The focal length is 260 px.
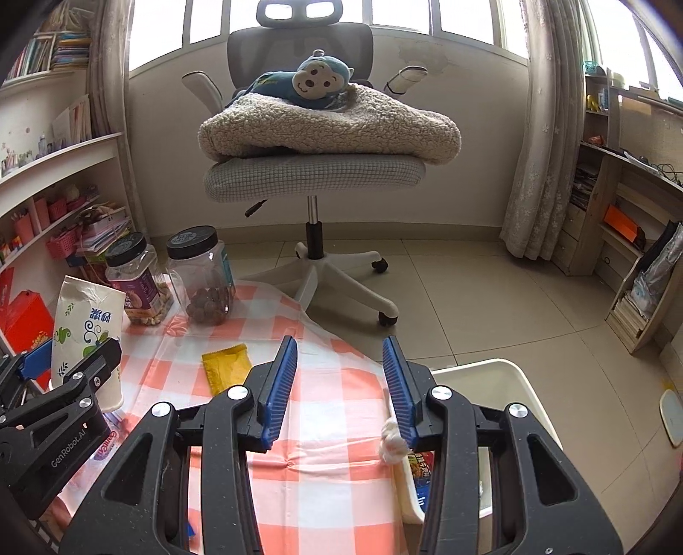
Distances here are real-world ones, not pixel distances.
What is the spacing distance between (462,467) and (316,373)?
0.329 meters

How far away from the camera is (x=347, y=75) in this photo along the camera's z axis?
42.6 cm

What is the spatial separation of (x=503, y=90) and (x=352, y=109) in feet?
3.541

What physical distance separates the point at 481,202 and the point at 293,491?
1.446m

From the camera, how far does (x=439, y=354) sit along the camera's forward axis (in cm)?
70.6

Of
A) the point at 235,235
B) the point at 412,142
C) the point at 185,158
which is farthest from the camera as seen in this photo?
the point at 235,235

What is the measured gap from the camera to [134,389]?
29.5 cm

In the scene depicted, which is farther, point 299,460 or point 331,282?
point 331,282

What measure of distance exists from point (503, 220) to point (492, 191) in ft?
0.660

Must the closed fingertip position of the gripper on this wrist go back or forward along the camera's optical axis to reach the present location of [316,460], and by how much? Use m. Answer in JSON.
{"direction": "forward", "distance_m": 0.118}

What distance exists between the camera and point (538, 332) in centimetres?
73.7

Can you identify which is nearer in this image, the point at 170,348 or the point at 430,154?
the point at 170,348

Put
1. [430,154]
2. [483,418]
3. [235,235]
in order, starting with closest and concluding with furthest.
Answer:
[483,418] → [430,154] → [235,235]

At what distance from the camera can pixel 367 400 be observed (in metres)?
0.322

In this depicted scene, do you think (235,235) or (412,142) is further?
(235,235)

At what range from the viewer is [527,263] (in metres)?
1.133

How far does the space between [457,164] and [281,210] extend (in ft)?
2.988

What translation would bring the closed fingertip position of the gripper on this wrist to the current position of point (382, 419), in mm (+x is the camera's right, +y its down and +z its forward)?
(50, 141, 167)

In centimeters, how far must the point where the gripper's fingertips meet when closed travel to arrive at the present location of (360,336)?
66.1

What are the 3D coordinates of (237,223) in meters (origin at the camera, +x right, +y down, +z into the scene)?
(-0.531, -0.287, 1.260)

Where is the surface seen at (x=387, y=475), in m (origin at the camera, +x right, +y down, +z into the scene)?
(0.051, 0.220, 0.232)

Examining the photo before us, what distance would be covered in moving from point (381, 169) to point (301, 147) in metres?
0.155

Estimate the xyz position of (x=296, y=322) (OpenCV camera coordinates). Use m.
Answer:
(-0.077, 0.075, 0.447)

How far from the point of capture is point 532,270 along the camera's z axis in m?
1.074

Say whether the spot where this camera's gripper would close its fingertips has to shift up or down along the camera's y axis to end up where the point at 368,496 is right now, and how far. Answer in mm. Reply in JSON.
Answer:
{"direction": "down", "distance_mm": 196}

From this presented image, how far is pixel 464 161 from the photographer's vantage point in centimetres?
111.6

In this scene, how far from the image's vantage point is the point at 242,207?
3.989 ft
